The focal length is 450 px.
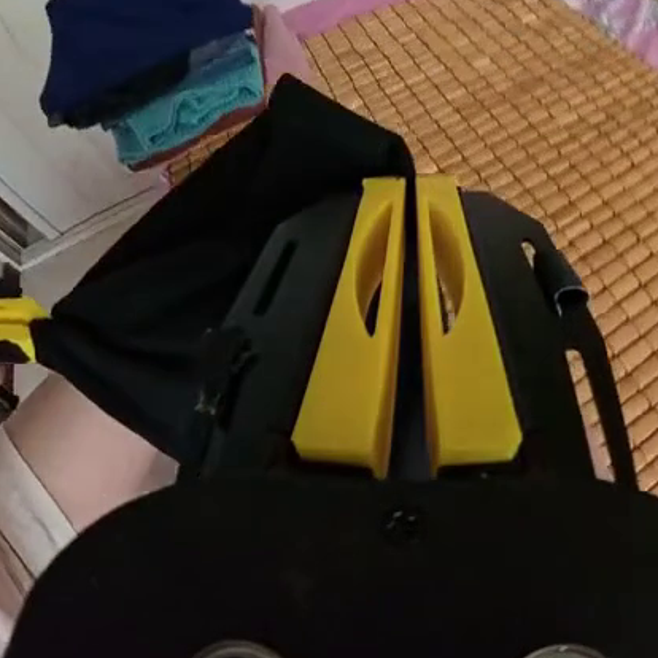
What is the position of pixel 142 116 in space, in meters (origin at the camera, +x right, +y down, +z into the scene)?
(-0.287, -0.290, 0.585)

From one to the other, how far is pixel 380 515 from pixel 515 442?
0.023 meters

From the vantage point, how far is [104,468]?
51.9 cm

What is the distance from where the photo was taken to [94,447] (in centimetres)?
50.8

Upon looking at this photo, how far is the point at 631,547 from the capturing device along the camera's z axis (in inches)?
1.86

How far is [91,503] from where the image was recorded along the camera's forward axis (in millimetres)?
514

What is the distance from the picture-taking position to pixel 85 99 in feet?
1.684

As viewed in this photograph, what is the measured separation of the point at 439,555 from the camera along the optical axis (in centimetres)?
5.2

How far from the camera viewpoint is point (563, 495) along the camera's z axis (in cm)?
5.3

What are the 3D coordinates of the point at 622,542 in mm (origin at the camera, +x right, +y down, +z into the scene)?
(34, 30, 48)

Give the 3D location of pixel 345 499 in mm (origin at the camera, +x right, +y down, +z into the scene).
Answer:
(2, 22, 58)

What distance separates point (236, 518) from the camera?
0.058 metres

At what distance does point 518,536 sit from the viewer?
2.03 inches
